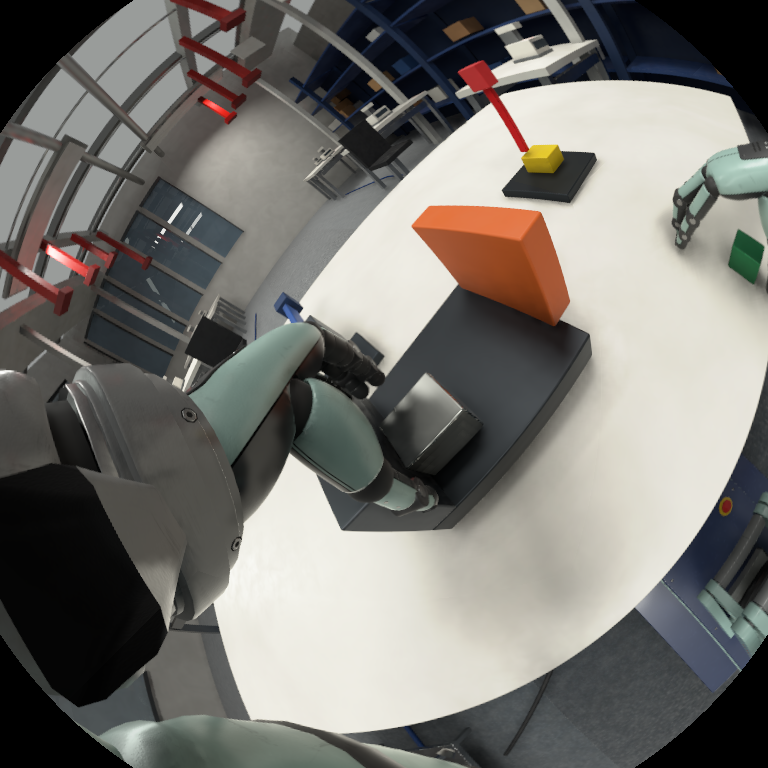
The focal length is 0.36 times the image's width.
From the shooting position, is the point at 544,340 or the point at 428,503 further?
the point at 544,340

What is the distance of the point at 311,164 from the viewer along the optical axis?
475.7cm

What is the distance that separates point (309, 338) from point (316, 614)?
1.178 feet

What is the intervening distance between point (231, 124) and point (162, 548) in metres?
7.285

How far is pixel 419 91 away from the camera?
2774 millimetres

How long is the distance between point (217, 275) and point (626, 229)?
6772 millimetres

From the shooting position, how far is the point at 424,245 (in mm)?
428

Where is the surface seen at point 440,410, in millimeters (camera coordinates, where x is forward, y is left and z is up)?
(192, -40, -19)

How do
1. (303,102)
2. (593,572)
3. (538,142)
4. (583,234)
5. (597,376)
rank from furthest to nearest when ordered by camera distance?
(303,102) > (538,142) > (583,234) > (597,376) > (593,572)

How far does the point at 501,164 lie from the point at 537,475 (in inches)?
21.52

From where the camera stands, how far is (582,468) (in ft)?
0.550

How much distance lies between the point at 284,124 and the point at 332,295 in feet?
22.354

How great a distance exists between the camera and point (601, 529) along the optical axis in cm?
13.7

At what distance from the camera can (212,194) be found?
4.126 meters

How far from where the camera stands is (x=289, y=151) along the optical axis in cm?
436.2

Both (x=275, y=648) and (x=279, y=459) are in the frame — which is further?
(x=275, y=648)

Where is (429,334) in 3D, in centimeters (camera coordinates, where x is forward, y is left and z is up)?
(28.7, -4.8, 5.2)

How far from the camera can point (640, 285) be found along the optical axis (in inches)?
6.72

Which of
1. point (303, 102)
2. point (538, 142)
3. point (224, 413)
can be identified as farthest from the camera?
point (303, 102)

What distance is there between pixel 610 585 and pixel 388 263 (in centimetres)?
54.3

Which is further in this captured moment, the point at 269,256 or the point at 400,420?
the point at 269,256

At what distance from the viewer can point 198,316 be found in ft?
17.511

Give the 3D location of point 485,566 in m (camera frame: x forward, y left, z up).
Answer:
(0.184, -0.084, -0.151)
